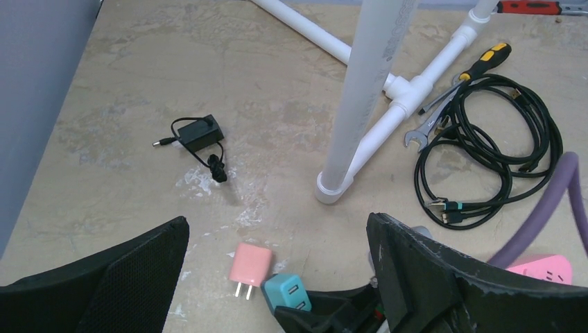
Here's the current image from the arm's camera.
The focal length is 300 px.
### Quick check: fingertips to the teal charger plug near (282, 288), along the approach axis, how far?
25 millimeters

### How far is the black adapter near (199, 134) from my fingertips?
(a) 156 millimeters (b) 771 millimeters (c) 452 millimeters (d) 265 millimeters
d

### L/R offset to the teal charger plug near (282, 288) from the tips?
left 7 millimeters

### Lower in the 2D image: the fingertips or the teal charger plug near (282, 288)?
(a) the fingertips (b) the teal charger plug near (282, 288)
b

